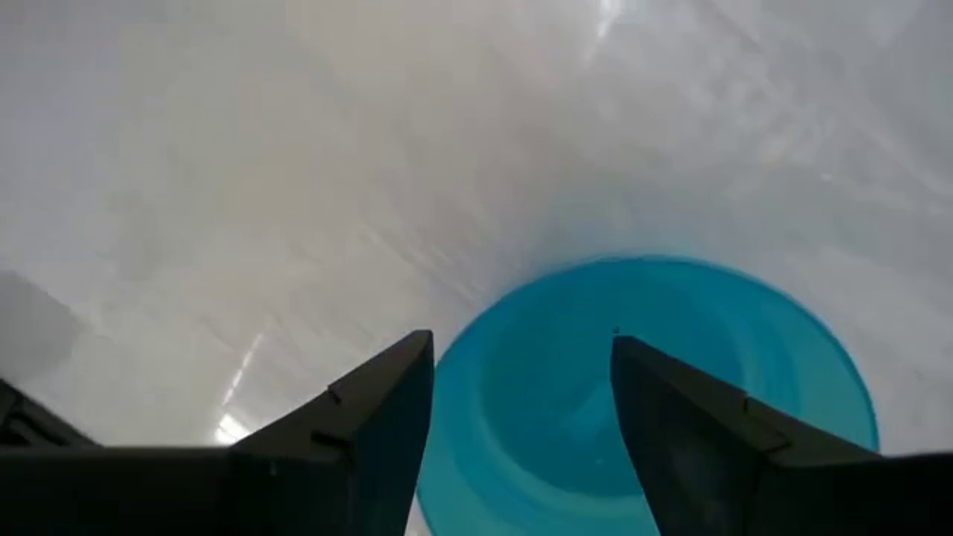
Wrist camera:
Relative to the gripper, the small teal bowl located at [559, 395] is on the right.
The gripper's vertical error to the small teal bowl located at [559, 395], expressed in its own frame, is 3.4 cm down.
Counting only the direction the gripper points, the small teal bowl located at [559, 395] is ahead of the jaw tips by 3.2 cm.
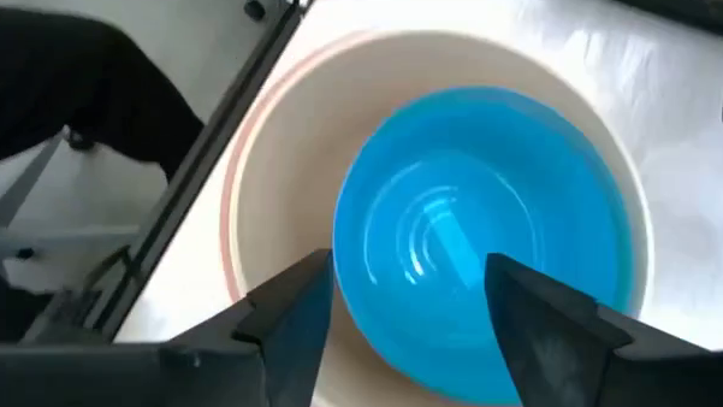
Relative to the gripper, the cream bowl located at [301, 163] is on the left.
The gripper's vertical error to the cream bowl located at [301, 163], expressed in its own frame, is 0.9 cm up.
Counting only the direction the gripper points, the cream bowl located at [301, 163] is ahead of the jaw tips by 7.8 cm.
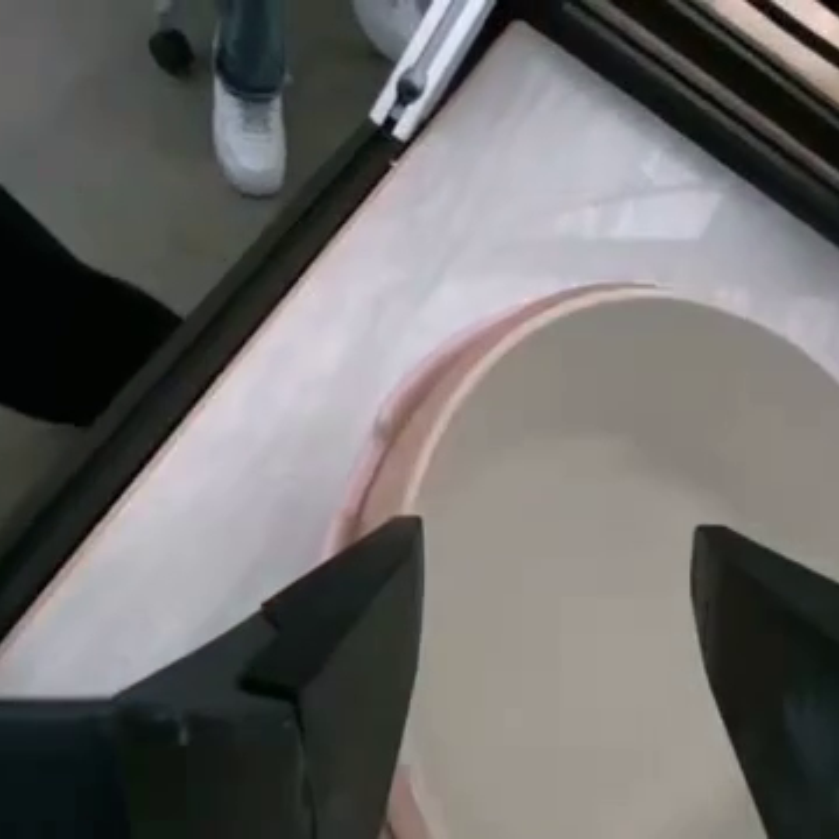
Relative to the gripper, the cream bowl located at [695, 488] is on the right.
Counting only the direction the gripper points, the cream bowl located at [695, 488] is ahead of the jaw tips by 12.7 cm.
